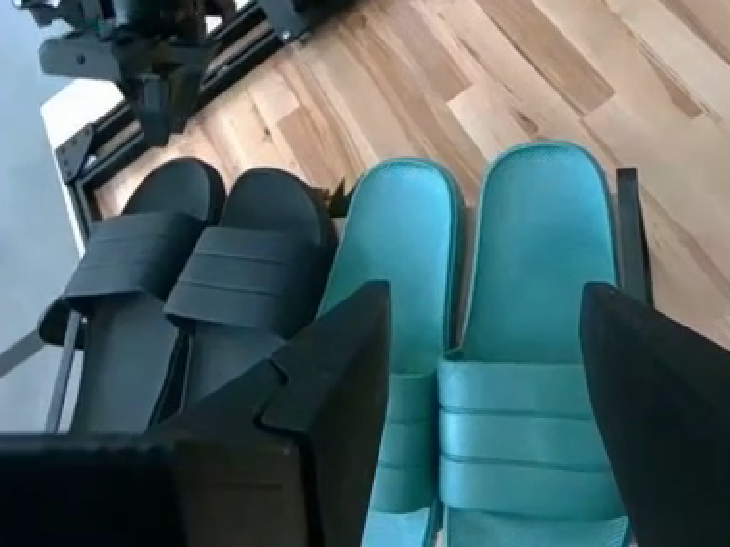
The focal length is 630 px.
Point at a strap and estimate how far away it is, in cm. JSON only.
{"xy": [251, 284], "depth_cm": 40.8}
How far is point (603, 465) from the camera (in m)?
0.297
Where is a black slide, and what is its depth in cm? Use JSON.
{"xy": [139, 245], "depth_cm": 43.6}
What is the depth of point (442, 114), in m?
0.626
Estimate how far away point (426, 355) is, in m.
0.360
